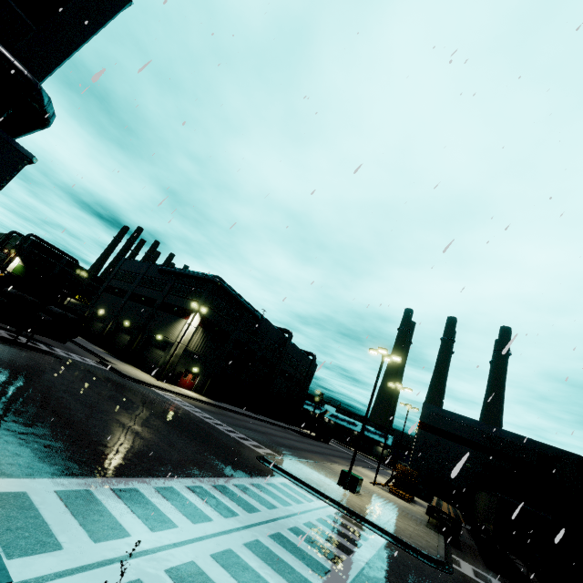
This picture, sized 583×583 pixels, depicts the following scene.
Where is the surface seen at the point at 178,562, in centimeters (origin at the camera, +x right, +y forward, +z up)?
(-229, 590, -548)

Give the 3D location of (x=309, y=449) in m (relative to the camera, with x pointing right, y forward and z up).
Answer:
(2.24, 36.75, -19.93)

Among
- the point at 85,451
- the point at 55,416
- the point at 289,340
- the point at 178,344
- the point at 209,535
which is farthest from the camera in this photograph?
the point at 289,340

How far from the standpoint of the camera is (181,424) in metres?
18.3

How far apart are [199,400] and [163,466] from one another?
25640mm

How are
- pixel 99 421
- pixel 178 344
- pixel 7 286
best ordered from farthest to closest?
pixel 178 344 > pixel 7 286 > pixel 99 421

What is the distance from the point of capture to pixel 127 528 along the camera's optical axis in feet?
20.4

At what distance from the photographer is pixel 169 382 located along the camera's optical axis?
3616cm

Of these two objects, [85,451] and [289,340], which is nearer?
[85,451]

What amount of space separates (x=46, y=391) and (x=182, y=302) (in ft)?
91.5

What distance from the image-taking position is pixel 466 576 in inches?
540

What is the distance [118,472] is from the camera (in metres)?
8.53

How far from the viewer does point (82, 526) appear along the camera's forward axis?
5.71 meters

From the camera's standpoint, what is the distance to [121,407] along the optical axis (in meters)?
15.9

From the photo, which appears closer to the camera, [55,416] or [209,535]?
[209,535]

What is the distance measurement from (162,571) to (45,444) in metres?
5.39

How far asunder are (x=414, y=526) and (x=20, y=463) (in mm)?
20751

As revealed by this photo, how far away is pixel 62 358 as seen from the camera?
2256cm

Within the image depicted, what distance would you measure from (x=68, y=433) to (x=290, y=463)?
14.8 m

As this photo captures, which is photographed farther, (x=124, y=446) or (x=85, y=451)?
(x=124, y=446)

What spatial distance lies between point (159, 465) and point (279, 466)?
30.4 ft

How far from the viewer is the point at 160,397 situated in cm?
2508

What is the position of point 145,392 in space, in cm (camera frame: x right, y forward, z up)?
(-1219, 2430, -839)
